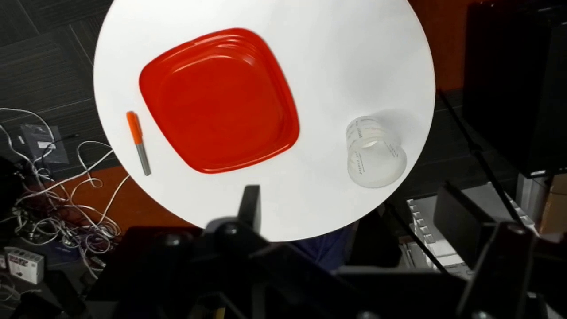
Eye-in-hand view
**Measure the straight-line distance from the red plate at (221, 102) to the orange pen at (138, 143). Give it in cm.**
19.7

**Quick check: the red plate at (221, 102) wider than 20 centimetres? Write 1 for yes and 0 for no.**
1

